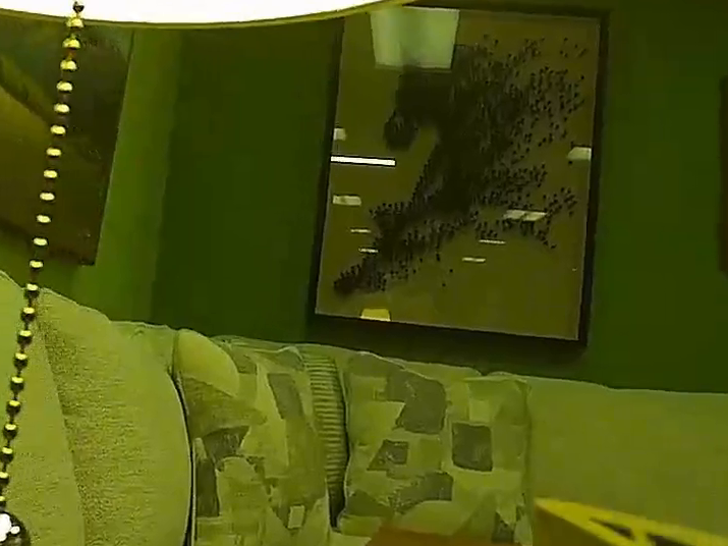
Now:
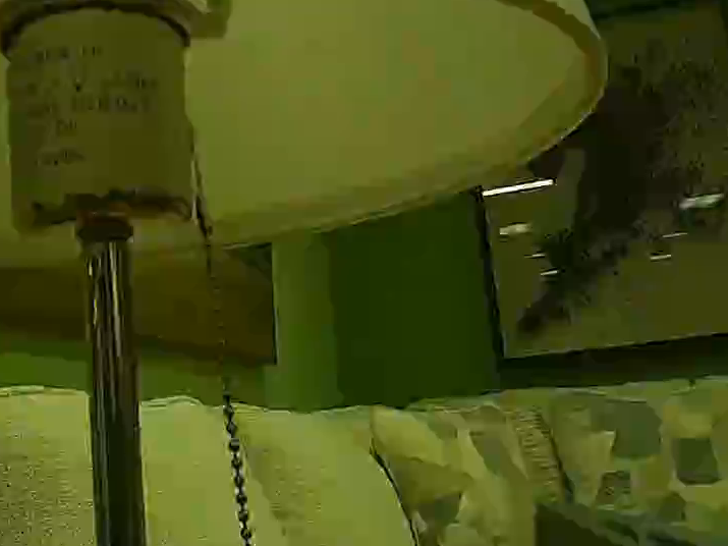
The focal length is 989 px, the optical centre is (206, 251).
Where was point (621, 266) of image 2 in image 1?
[445, 250]
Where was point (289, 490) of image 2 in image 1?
[81, 386]
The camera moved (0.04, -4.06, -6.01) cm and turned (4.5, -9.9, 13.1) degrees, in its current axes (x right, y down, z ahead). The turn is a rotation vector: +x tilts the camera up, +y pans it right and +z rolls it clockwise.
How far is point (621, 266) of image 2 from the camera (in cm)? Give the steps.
Same point in image 1: (445, 250)
Lens distortion: too large to triangulate
Depth by eye ≈ 270.6 cm
